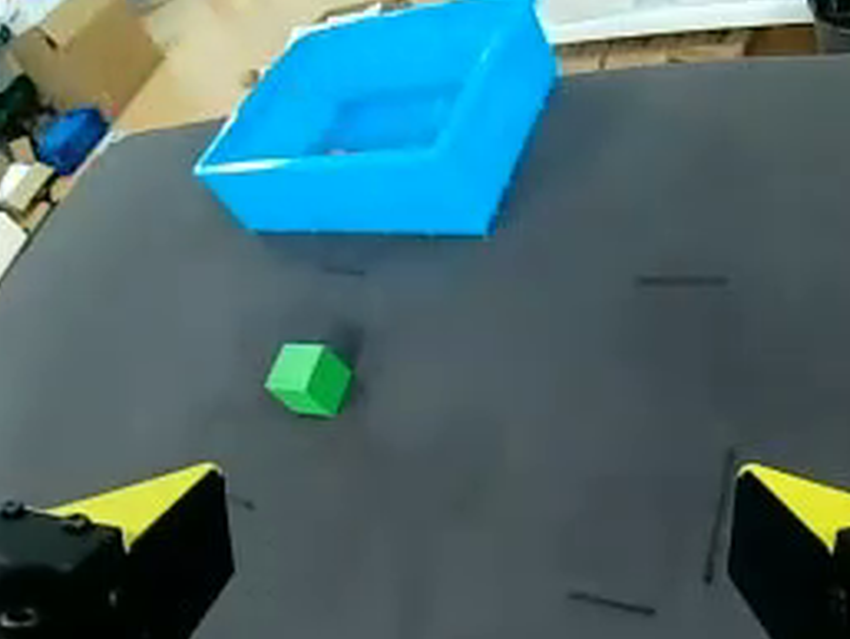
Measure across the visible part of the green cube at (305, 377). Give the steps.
Real size: about 4.8 cm
Edges: (268, 368), (352, 389)
Size in the image = sqrt((352 - 268)^2 + (389 - 368)^2) = 87 px
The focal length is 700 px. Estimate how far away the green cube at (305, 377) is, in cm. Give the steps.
Depth = focal length * real size / size in the image = 700 * 4.8 / 87 = 38.6 cm
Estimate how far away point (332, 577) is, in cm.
29.8
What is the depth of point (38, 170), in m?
2.782
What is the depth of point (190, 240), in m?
0.549
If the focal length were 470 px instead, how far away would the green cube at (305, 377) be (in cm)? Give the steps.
Depth = focal length * real size / size in the image = 470 * 4.8 / 87 = 25.9 cm
